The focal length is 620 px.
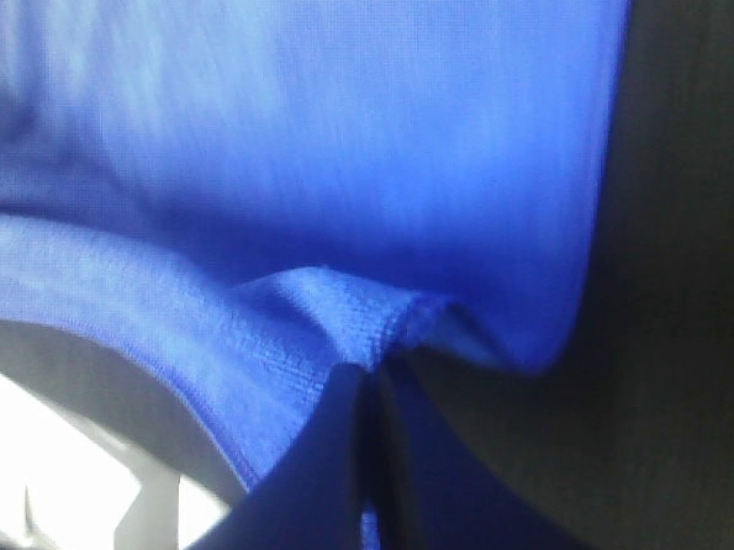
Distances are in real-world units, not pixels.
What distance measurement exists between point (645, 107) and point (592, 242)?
0.034m

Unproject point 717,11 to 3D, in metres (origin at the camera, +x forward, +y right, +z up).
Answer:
(0.129, 0.073, 0.055)

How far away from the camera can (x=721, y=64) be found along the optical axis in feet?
0.430

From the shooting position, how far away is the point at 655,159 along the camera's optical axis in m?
0.143

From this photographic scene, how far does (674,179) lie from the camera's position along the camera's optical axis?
0.466ft

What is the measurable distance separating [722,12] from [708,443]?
3.94 inches

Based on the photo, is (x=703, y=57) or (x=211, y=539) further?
(x=703, y=57)

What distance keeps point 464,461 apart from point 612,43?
0.106 meters

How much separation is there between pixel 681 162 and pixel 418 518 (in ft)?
0.360

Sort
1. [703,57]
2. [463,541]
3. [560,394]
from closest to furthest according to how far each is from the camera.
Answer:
[463,541], [703,57], [560,394]

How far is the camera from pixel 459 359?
185 millimetres

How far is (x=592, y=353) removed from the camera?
0.164 m

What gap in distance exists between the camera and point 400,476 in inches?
3.19

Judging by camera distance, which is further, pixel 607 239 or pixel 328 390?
pixel 607 239

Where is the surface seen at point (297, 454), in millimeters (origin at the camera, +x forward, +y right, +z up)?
(85, -9, -24)

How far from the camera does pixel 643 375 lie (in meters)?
0.159

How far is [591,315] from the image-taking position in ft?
0.528

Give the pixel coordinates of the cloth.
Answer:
(339,318)
